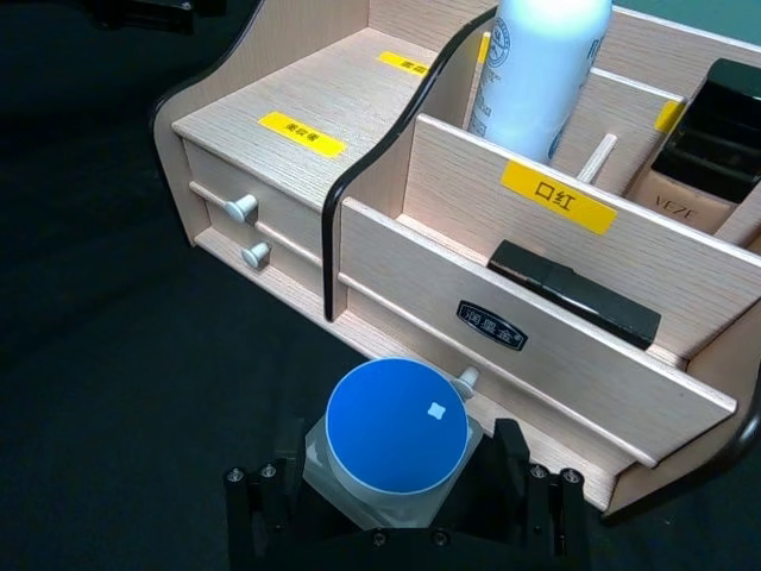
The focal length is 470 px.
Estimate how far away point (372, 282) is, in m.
0.221
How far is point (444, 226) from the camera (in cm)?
25.0
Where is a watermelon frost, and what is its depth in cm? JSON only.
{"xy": [396, 428], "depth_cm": 17.2}
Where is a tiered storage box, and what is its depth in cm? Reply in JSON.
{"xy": [559, 358], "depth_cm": 17.8}
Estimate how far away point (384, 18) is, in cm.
32.0
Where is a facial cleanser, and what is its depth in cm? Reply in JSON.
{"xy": [535, 71], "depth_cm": 18.5}
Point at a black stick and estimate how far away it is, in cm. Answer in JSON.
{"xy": [576, 292], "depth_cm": 20.8}
